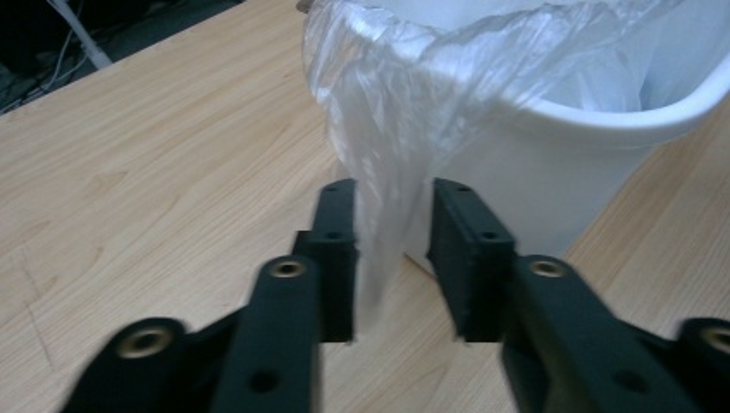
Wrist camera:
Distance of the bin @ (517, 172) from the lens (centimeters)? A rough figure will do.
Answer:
It's 13 cm away.
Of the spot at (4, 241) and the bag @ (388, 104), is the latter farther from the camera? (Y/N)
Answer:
N
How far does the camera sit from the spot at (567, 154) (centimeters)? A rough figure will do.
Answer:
It's about 11 cm away.
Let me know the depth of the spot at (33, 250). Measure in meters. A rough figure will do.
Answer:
The camera is 0.27 m from the spot at (33, 250).
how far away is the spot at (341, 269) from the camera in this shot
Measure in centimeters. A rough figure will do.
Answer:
It's about 8 cm away.
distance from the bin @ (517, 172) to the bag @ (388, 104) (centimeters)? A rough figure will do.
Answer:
Straight line: 6 cm.
